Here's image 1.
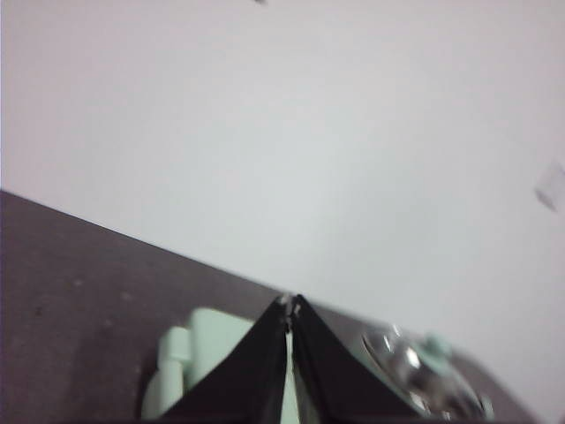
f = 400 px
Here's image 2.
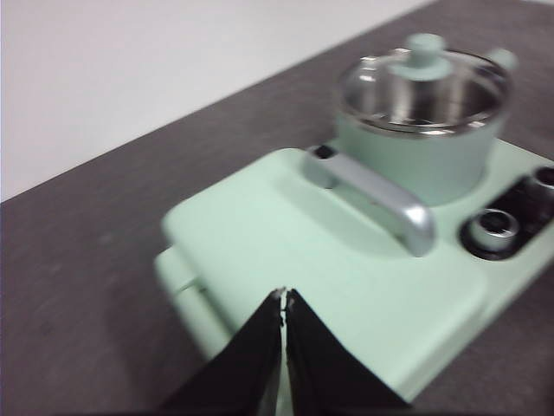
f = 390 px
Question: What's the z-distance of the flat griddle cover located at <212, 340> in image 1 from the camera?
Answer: 40.8cm

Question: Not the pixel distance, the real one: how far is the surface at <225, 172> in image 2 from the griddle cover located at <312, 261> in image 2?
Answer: 28.8cm

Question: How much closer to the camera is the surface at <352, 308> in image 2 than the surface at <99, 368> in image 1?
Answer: 14.2cm

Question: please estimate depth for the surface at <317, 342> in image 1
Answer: 8.9cm

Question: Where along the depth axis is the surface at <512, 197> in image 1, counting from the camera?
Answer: 94.9cm

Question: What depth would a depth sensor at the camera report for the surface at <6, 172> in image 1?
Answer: 63.7cm

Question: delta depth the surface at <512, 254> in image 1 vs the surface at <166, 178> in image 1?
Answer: 30.6cm

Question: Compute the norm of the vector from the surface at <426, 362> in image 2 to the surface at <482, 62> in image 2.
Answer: 30.2cm

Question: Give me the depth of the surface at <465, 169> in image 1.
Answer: 88.5cm

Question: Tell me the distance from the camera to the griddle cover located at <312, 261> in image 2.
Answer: 31.1cm

